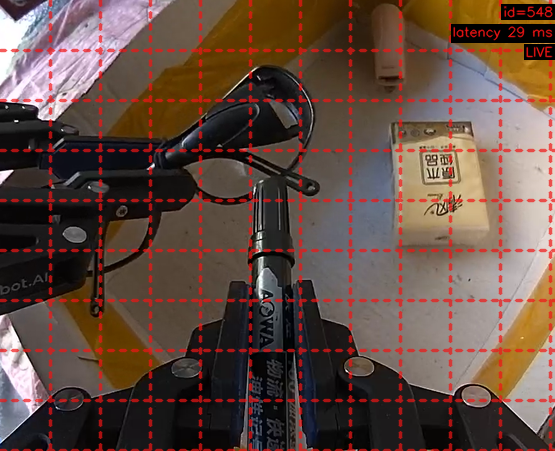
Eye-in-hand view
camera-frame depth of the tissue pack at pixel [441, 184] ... 8.0 in.
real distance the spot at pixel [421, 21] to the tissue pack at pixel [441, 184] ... 5.5 in.
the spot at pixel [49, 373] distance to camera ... 4.3 in.
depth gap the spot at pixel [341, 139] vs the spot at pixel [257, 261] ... 5.2 in.
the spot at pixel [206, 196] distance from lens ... 10.1 in.
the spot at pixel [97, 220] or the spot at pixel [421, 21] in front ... The spot at pixel [97, 220].
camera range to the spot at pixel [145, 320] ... 9.3 in.
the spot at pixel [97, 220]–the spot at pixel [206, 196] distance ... 5.8 in.
